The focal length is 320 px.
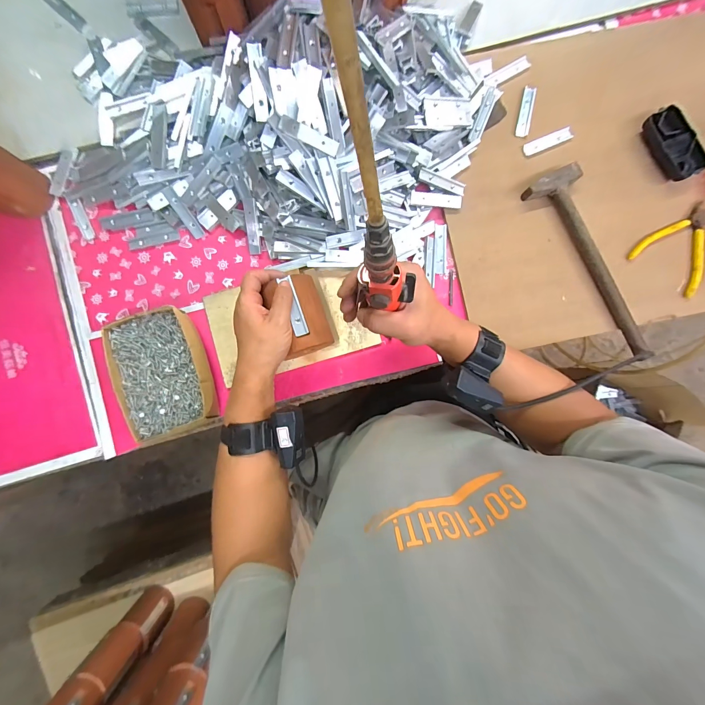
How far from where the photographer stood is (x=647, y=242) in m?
0.48

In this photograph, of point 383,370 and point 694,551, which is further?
point 383,370

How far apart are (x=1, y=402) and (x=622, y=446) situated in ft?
2.62

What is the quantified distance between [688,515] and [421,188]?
470 mm

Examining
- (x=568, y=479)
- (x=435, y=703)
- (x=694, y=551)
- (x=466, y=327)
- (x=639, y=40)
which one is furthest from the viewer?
(x=639, y=40)

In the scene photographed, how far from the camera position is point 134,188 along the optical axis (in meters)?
0.48

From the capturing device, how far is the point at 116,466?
1.06 m

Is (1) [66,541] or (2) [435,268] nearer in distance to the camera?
(2) [435,268]

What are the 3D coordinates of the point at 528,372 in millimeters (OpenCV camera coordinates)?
(211, 24, 381)

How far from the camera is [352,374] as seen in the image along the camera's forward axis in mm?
490

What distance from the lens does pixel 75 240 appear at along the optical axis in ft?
1.60

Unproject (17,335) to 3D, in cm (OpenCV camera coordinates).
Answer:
(-49.8, -2.6, 47.4)

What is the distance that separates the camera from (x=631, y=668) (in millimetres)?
152

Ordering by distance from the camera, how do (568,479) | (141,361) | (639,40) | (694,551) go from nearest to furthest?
(694,551) < (568,479) < (141,361) < (639,40)

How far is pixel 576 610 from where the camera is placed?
0.18 m

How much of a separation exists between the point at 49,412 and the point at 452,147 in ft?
2.37

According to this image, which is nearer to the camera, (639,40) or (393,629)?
(393,629)

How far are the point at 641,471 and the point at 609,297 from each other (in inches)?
12.44

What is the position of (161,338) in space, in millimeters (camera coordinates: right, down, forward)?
(-273, -20, 454)

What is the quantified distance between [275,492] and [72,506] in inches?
44.63

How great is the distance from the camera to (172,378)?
1.456ft

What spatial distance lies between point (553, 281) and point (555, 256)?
39 millimetres

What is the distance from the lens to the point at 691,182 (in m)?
0.48
